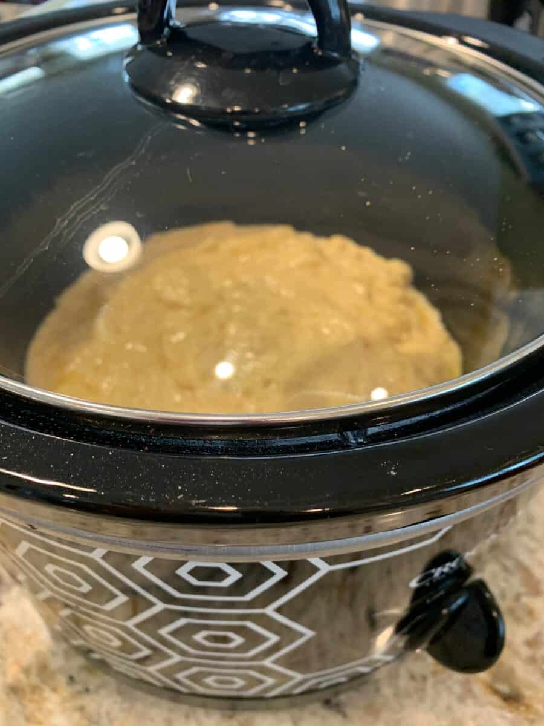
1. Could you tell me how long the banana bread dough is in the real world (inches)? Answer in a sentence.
I'd put the banana bread dough at 6.1 inches.
